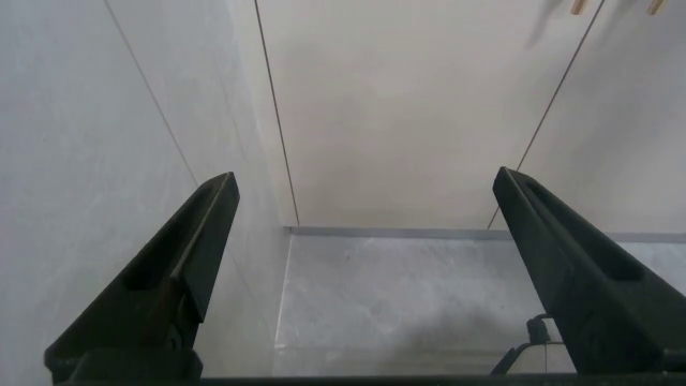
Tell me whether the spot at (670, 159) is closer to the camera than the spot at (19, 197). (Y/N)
N
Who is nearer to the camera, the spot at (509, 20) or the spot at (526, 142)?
spot at (509, 20)
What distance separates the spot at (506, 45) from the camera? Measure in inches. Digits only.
17.0
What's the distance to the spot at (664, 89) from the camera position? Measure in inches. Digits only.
18.9
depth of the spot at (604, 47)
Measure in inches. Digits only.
17.0
